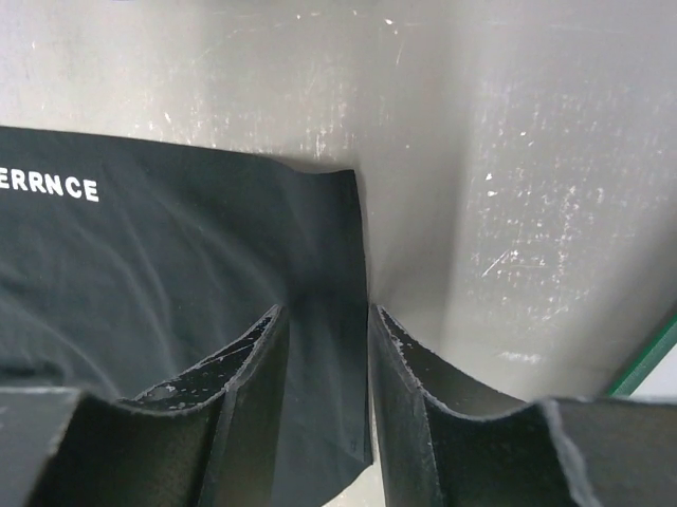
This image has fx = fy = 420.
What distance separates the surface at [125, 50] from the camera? 0.139 m
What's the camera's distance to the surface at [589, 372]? 0.141 m
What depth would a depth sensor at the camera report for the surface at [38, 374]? 0.212 m
